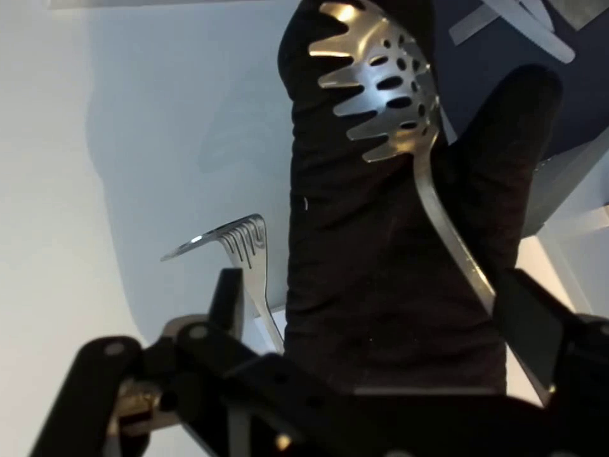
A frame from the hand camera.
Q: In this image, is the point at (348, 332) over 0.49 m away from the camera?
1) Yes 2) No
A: 2
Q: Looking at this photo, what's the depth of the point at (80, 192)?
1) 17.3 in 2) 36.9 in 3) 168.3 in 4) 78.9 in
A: 1
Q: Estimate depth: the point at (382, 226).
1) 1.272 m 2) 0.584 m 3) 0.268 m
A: 3
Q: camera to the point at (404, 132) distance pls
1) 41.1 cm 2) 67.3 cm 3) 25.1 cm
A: 3
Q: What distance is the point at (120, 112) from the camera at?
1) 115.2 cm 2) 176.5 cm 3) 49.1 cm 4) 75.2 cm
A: 3
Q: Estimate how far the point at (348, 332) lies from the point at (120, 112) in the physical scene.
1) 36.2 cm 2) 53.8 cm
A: 1
